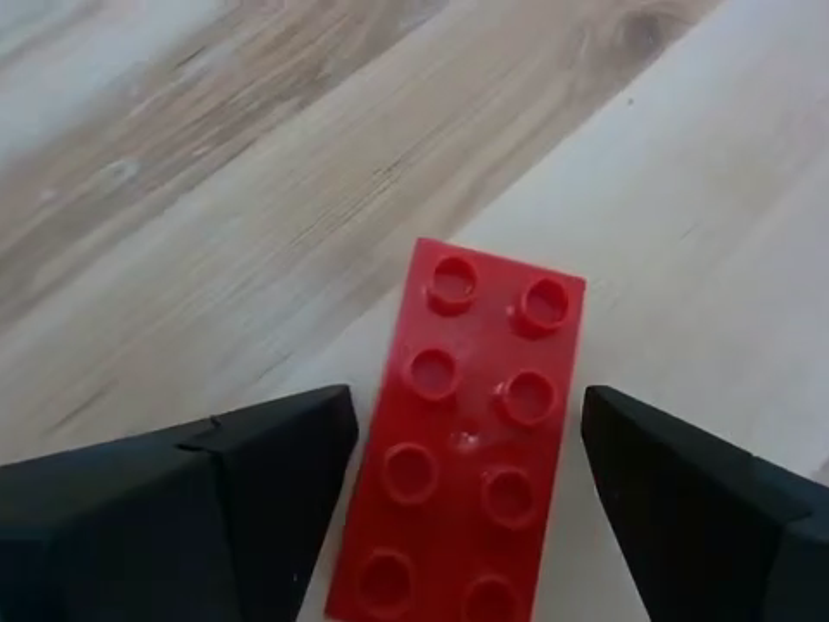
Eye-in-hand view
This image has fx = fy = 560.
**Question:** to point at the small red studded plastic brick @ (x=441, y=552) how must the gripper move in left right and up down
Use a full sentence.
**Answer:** To center the small red studded plastic brick on the tool axis, the gripper moves 0.5 cm left and 1.0 cm down.

